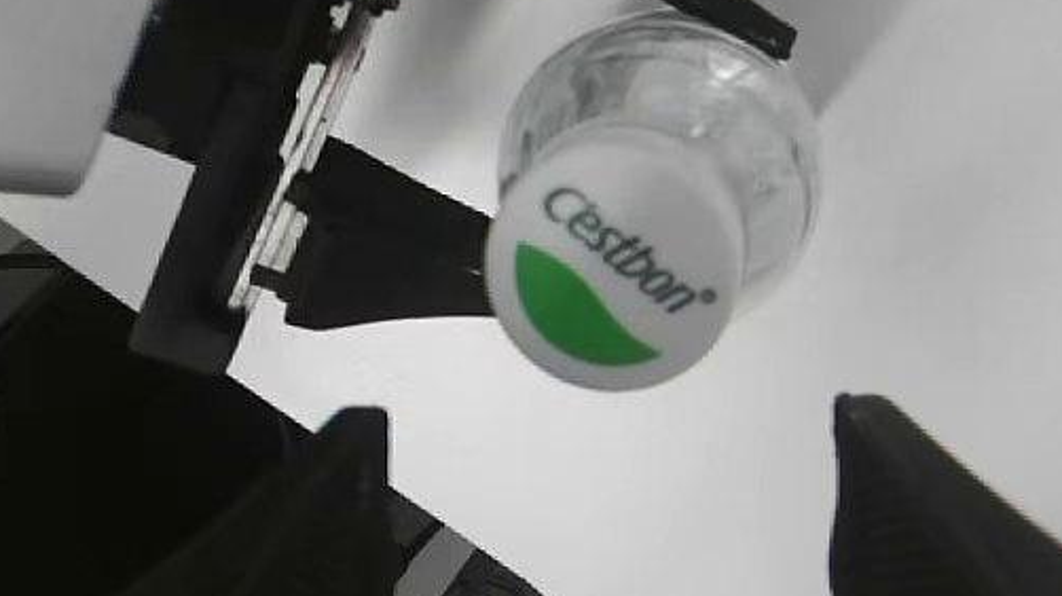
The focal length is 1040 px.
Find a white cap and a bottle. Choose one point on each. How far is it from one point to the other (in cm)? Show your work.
White cap: at (614, 248), depth ~ 12.8 cm
Bottle: at (663, 146), depth ~ 12.8 cm
Difference across the image ~ 1.4 cm
Depth difference = 12.8 - 12.8 = 0.0 cm
Total distance = sqrt(difference across the image**2 + depth difference**2) = sqrt(1.4**2 + 0.0**2) = 1.4 cm
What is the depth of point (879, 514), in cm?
10.2
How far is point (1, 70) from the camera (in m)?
0.103
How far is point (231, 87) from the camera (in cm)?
16.5
